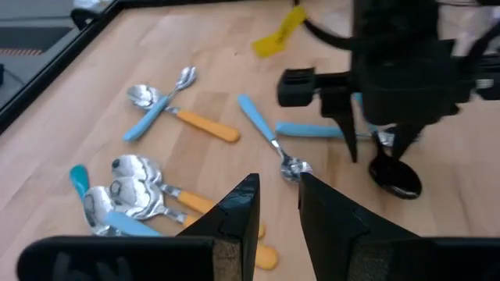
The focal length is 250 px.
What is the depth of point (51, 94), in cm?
43.8
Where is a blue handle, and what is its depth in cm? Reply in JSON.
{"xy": [133, 135], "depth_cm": 33.2}
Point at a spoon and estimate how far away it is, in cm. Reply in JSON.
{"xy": [294, 166], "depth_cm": 26.7}
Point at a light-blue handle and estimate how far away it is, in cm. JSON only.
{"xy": [247, 105], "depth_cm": 33.6}
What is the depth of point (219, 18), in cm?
51.0
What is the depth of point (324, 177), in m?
0.267
